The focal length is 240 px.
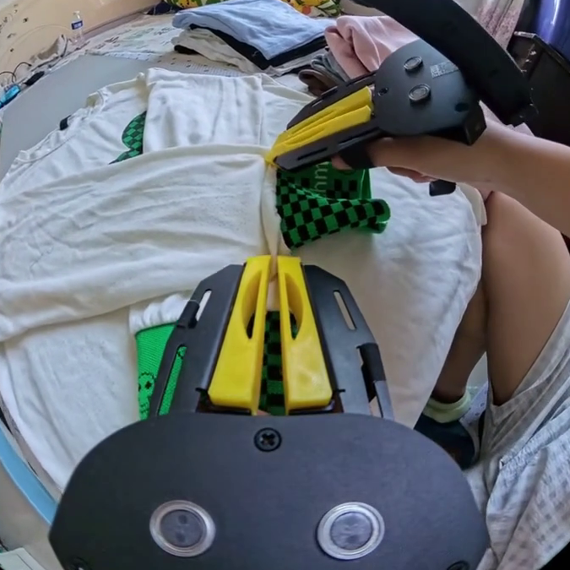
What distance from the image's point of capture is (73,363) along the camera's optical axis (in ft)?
0.500

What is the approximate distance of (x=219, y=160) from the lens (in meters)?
0.220

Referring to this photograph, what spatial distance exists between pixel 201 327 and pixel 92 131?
42.7 centimetres

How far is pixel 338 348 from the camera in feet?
0.256

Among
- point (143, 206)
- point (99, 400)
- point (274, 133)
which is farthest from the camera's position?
point (274, 133)

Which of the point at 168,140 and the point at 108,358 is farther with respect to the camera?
the point at 168,140

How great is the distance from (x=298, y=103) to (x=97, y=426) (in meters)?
0.462

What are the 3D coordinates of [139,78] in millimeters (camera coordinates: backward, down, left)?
(-298, -407, 294)

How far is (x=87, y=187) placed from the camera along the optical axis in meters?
0.216

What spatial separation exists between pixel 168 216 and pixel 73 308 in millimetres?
128

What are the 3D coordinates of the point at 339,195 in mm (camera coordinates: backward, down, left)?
(-195, -78, -49)

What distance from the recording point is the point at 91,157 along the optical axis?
0.235 meters

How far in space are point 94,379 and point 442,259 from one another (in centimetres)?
35.1

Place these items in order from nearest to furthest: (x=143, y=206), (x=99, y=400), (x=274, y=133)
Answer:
(x=99, y=400) → (x=143, y=206) → (x=274, y=133)

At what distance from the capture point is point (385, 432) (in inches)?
2.01

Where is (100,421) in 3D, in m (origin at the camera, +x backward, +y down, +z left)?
(-0.142, 0.119, 0.148)

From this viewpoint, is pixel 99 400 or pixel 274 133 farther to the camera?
pixel 274 133

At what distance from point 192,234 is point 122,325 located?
3.95 inches

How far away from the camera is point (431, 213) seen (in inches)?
9.36

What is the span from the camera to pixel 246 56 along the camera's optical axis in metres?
0.339

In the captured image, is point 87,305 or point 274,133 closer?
point 87,305

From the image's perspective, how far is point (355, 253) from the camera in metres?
0.213
